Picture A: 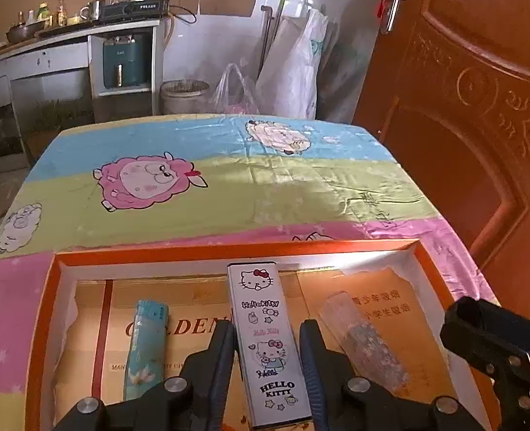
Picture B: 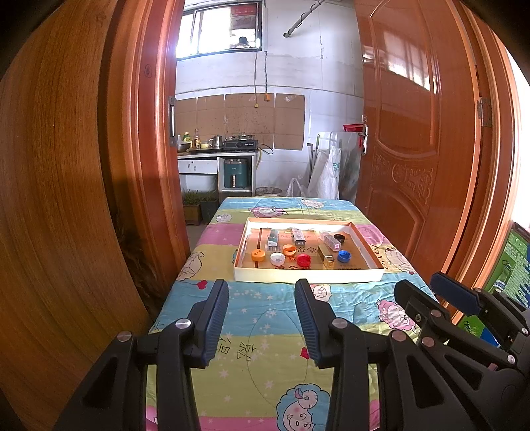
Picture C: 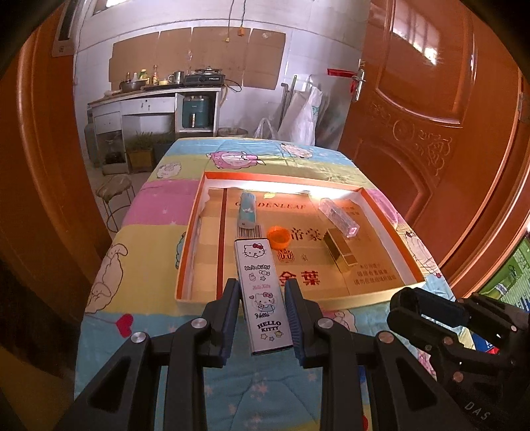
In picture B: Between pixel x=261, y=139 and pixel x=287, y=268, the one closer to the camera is pixel x=287, y=268.
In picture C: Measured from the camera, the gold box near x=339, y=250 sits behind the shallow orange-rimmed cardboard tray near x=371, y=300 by 4 centimeters.
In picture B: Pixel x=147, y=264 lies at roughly 31 centimeters from the camera.
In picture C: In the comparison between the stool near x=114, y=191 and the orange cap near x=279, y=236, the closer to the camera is the orange cap.
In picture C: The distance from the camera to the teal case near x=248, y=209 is 28 centimeters.
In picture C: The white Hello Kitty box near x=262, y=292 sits 12 centimeters from the camera.
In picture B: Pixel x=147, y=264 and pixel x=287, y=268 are 27 centimeters apart.
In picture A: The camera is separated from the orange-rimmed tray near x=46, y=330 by 14 centimeters.
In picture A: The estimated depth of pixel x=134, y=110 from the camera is 141 centimeters.
